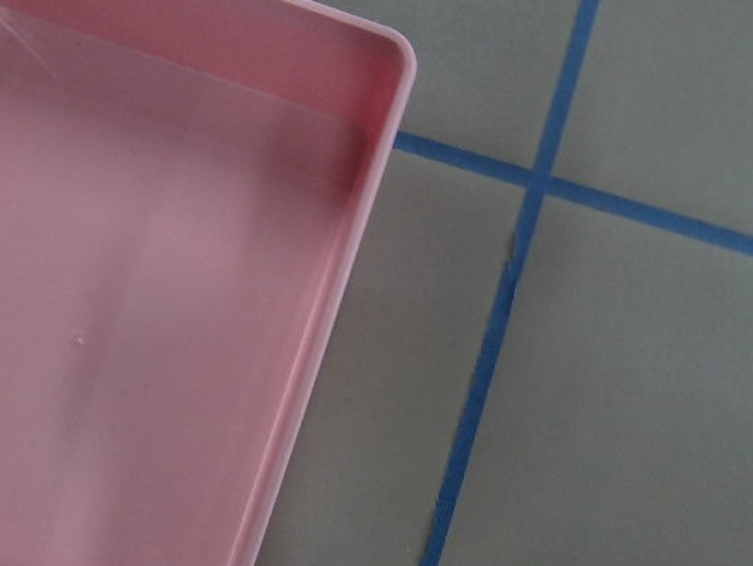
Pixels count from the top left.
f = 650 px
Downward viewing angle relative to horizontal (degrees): 86
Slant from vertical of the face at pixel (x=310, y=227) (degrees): 89
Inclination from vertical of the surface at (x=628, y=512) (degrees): 90
